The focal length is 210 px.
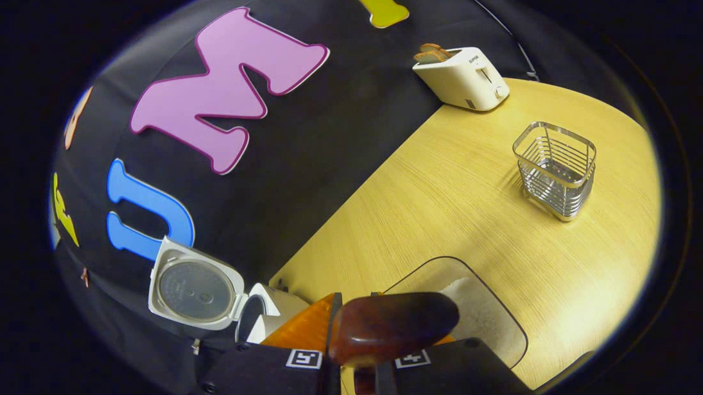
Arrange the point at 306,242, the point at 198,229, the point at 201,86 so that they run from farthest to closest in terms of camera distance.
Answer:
the point at 306,242 > the point at 198,229 > the point at 201,86

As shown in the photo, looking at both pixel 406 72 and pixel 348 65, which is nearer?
pixel 348 65

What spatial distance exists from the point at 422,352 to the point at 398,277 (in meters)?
0.301

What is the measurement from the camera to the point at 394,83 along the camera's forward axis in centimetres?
43.6

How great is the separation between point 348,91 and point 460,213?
0.363 metres

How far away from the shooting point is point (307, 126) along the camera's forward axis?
1.350 ft

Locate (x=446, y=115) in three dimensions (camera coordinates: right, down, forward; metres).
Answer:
(0.262, -0.263, 0.491)

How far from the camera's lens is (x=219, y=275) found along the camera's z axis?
0.370m

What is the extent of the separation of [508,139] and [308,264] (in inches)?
24.22

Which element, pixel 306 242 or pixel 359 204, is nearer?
pixel 359 204

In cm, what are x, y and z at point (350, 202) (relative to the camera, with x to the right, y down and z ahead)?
(-0.4, 1.5, 59.1)

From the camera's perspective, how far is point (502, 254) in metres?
0.225

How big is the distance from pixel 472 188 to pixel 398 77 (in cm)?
35.3

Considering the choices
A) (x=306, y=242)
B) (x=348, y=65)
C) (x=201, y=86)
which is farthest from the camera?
(x=306, y=242)

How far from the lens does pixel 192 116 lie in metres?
0.272

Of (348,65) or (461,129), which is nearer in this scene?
(348,65)

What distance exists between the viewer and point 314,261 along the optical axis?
0.553 m

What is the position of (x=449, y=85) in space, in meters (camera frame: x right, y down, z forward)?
(0.230, -0.303, 0.382)

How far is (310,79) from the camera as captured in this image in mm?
348

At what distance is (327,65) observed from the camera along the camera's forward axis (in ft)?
1.129

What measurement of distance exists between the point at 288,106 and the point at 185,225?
0.397m

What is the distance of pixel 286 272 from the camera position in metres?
0.615

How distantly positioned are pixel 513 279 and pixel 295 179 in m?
0.480
